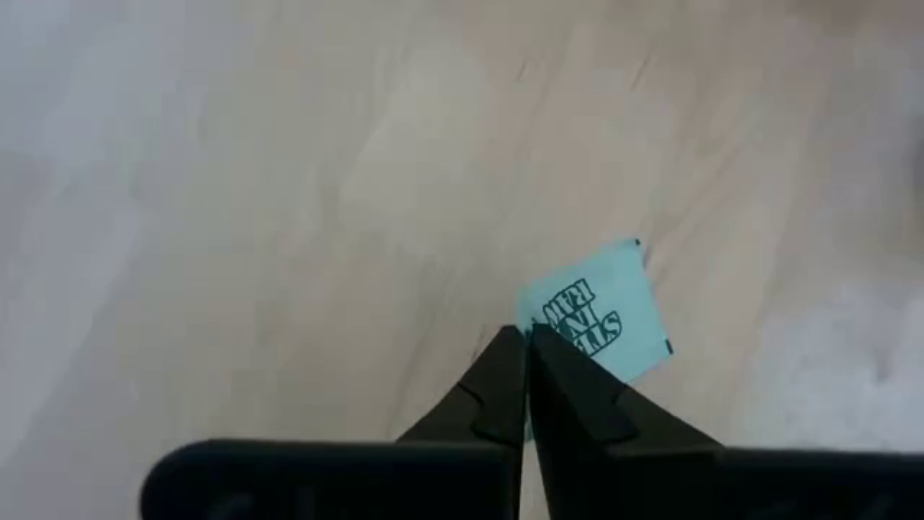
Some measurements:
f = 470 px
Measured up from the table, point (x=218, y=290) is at 0.0 cm.
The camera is 15.6 cm above the table.
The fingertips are 4.6 cm off the table.
